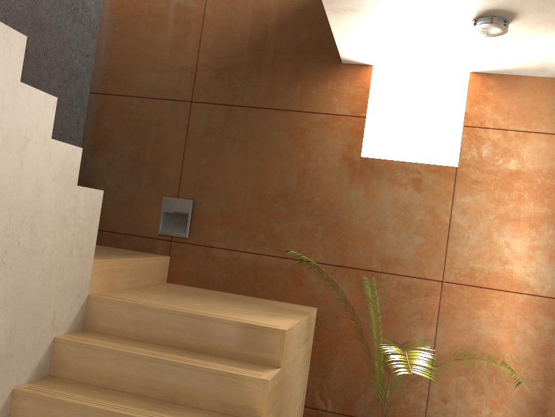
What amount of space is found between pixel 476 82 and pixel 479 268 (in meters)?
1.15

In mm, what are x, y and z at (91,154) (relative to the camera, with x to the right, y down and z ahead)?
(-1337, -386, 4094)

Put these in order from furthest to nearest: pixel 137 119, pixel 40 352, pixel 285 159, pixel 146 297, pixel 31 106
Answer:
1. pixel 137 119
2. pixel 285 159
3. pixel 146 297
4. pixel 40 352
5. pixel 31 106

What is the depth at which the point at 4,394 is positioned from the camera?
239cm

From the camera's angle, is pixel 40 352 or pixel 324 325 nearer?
pixel 40 352

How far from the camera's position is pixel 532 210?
3444 mm

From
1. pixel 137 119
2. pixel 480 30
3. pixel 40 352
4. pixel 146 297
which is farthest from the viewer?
pixel 137 119

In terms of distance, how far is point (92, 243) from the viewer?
9.55 feet

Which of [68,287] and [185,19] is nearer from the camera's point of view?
[68,287]

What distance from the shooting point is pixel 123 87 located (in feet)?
13.4

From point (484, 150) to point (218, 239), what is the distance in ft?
5.87

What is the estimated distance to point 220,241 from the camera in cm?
385

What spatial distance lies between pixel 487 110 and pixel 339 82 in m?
0.94

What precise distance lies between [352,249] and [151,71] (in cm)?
188

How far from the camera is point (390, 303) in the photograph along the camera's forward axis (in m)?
3.58

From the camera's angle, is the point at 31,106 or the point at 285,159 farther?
the point at 285,159

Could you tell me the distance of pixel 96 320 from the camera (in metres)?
2.92

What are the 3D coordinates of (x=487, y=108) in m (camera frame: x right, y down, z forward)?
(1.30, -0.61, 3.53)

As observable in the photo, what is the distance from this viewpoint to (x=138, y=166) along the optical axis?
4.01m

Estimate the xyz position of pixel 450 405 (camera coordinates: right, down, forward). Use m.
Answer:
(1.05, 1.19, 3.47)

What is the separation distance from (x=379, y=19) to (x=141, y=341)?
2024 mm

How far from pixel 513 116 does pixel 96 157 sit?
2.81m

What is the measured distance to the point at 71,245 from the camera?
2732mm
